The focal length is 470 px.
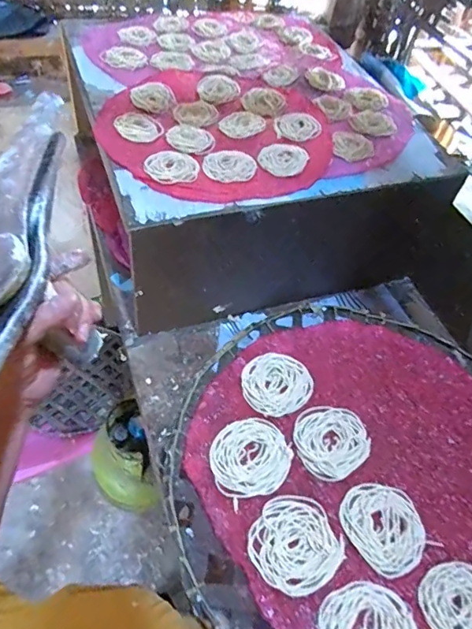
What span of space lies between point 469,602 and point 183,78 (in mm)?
795

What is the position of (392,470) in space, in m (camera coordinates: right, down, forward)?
(0.149, 0.148, 0.456)

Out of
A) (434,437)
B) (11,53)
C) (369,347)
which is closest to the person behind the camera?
(434,437)

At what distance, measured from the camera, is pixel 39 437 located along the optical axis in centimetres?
140.3

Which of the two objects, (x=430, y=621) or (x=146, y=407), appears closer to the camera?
(x=430, y=621)

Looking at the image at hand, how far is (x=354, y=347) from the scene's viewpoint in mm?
537

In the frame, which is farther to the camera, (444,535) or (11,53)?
(11,53)

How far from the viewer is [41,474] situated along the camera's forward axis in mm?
1335

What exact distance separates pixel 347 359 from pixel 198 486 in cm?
21.7

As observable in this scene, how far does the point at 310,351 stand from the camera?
528mm

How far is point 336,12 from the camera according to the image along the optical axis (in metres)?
1.19

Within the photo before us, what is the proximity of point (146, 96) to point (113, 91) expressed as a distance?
54 mm

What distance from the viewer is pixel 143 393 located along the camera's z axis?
70.5 cm

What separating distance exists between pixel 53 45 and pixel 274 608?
1.16 metres

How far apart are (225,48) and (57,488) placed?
1181 mm

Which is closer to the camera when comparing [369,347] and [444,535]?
[444,535]

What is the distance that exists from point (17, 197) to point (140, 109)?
1.617ft

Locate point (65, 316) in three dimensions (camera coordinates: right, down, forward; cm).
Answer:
(-11.0, 0.1, 30.3)

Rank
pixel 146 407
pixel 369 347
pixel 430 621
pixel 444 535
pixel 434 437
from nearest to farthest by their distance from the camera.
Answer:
pixel 430 621
pixel 444 535
pixel 434 437
pixel 369 347
pixel 146 407

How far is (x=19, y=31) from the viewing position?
1009mm

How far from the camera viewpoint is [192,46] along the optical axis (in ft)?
2.86

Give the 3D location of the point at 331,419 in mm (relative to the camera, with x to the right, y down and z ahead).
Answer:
(95, 106, 477)

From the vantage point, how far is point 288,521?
411 millimetres
